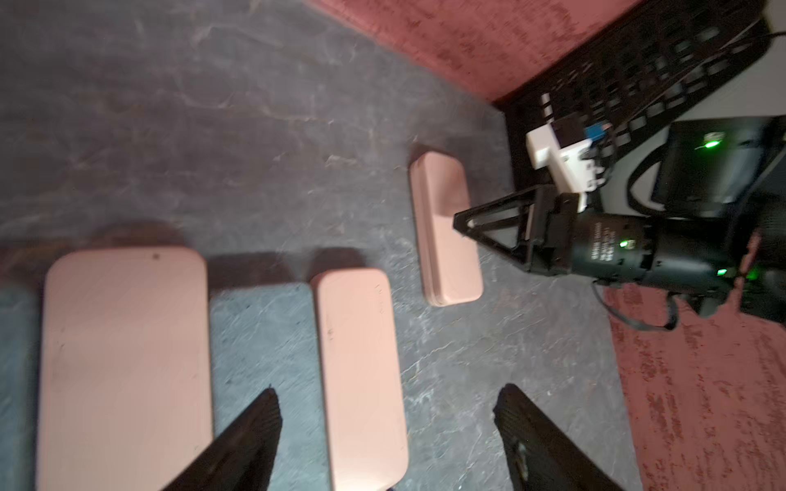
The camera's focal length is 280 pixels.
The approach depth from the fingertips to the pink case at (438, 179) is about 0.26 metres.
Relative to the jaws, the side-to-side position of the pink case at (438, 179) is 0.06 metres right.
